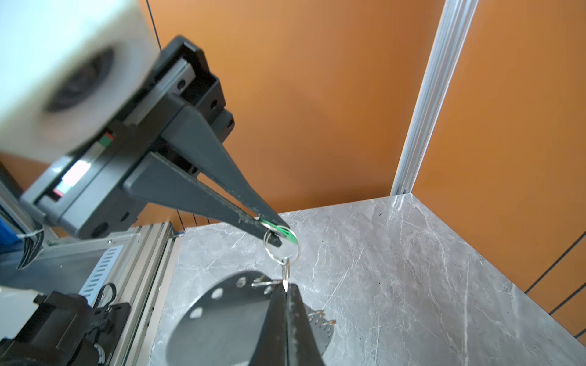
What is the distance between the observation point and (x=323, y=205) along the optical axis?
67.0 cm

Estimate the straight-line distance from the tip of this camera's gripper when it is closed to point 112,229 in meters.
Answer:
0.088

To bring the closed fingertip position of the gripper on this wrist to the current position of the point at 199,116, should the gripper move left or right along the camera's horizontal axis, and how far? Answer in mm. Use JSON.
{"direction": "left", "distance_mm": 41}

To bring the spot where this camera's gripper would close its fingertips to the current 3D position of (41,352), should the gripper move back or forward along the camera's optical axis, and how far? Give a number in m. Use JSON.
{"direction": "forward", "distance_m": 0.142}

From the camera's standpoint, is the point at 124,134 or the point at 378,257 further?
the point at 378,257

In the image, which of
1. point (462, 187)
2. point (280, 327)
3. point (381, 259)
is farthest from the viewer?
point (462, 187)

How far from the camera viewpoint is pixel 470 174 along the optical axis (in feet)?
1.583

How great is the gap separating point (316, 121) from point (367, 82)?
149 millimetres

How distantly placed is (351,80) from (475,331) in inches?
20.26

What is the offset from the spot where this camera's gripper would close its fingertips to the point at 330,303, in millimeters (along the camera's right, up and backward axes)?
(87, -179, -301)

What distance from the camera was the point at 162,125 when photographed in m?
0.094

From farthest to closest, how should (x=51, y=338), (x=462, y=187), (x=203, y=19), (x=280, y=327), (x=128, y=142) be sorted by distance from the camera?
1. (x=462, y=187)
2. (x=203, y=19)
3. (x=51, y=338)
4. (x=128, y=142)
5. (x=280, y=327)

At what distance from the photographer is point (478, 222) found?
477mm

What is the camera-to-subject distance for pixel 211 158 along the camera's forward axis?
0.333ft

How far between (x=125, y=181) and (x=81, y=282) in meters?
0.554

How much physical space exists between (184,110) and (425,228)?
63.6 centimetres

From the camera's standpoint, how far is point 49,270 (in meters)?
0.468

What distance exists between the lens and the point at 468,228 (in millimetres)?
502

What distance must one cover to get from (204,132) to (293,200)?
0.547 m

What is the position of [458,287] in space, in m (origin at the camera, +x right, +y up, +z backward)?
(0.352, -0.211, -0.417)

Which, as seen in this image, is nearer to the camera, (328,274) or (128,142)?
(128,142)

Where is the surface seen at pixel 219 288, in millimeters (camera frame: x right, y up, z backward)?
(-29, -47, -91)

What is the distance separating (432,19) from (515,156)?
0.322 m

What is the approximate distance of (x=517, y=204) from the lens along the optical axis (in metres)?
0.402

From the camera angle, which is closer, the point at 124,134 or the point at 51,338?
the point at 124,134

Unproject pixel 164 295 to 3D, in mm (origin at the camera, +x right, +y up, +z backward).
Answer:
(-249, -230, -424)

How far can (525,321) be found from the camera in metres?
0.366
